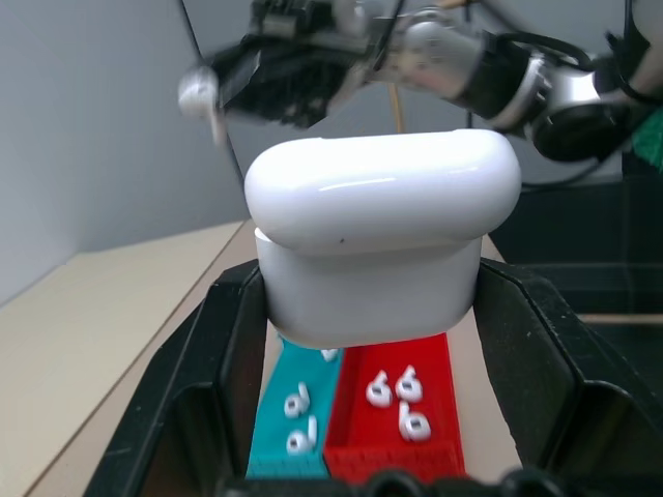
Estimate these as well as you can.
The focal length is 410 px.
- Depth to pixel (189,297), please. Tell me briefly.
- In camera coordinates, pixel (189,297) has a depth of 534 mm.
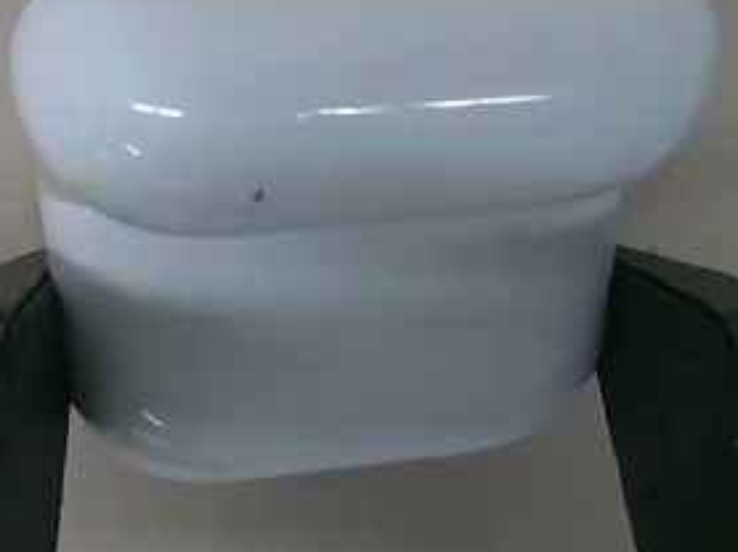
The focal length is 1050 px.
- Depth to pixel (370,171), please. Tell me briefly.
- In camera coordinates, pixel (370,171) has a depth of 76 mm.
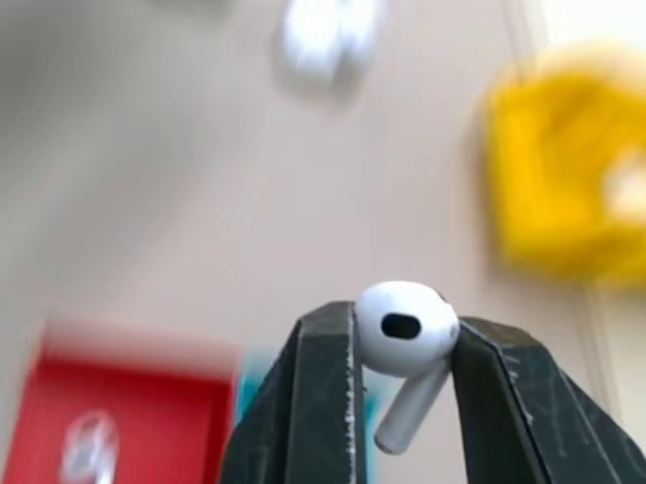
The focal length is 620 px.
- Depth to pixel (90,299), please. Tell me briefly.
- In camera coordinates, pixel (90,299) has a depth of 242 mm.
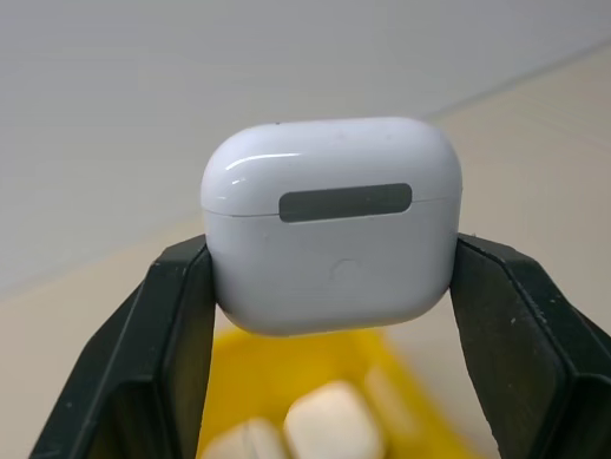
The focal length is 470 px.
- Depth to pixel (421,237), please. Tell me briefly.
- In camera coordinates, pixel (421,237) has a depth of 88 mm.
